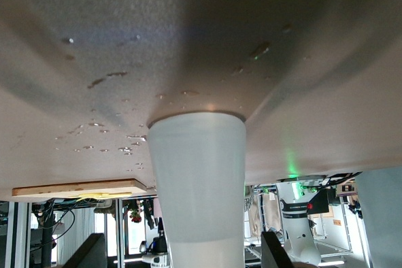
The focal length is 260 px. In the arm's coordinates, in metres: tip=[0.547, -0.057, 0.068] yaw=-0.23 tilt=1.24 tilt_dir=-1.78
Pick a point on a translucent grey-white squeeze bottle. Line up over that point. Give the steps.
Translucent grey-white squeeze bottle: at (200, 206)
Where the gripper would land: (177, 121)
Error right in the image: about 0.011 m
Error up in the image: about 0.013 m, ignoring height (the point only appears below the landing spot because of the viewpoint)
Image right, in the arm's axes = (cos(yaw), sin(yaw)) = (cos(-0.23), sin(-0.23)) = (0.974, -0.228)
Image up, in the arm's axes = (-sin(yaw), cos(yaw)) = (0.228, 0.974)
Move = error right * image right + error up * image up = 0.011 * (0.974, -0.228) + 0.013 * (0.228, 0.974) = (0.014, 0.010) m
New position = tip + move = (0.547, -0.057) + (0.014, 0.010) = (0.561, -0.047) m
Distance to move = sqrt(0.014^2 + 0.010^2) = 0.017 m
Lined up to begin with (within 0.02 m)? 0.017 < 0.02, so yes
